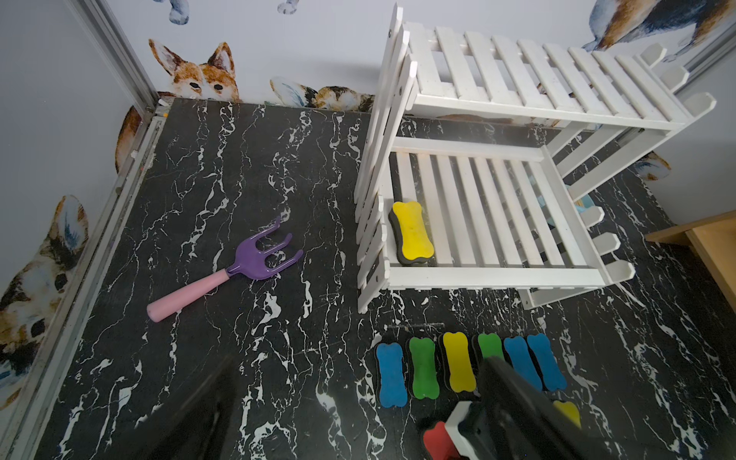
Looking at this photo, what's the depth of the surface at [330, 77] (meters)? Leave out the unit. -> 0.554
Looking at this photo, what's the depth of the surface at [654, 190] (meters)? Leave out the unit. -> 0.664
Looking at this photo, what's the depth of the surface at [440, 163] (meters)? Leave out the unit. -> 0.368
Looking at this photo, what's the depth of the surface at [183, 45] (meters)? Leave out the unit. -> 0.479
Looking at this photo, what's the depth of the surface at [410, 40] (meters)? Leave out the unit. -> 0.240
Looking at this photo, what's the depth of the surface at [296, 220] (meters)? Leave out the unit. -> 0.449
